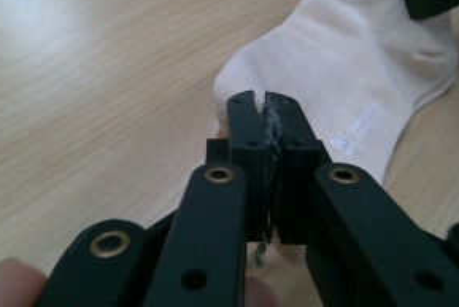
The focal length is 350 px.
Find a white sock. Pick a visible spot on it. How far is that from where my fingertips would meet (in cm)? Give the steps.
Where the fingertips would meet: pixel (255, 139), depth: about 11.4 cm
White sock: pixel (362, 62), depth: about 19.4 cm
Ahead = object depth - fingertip depth = 19.4 - 11.4 = 8.0 cm
Right of the fingertips: about 6.8 cm
Down from the fingertips: about -3.8 cm
Total distance = sqrt(ahead^2 + right^2 + down^2) = sqrt(8.0^2 + 6.8^2 + (-3.8)^2) = 11.2 cm
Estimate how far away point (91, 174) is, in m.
0.15
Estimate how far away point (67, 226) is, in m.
0.14
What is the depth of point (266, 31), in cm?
22.4
